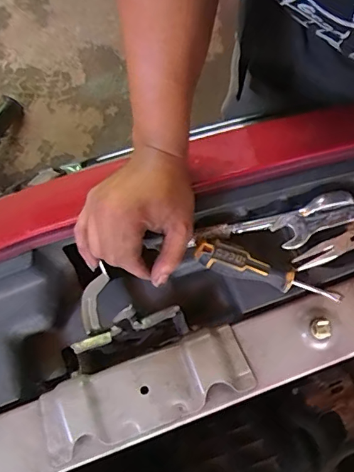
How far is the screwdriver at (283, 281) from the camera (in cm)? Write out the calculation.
Opposite edges: (195, 244), (341, 301)
Real size across the line of sight ≈ 15.2 cm
Apparent size = sqrt((341 - 195)^2 + (301 - 244)^2) = 157 px
Focal length ≈ 470 px
Depth = focal length * real size / apparent size = 470 * 15.2 / 157 = 45.5 cm
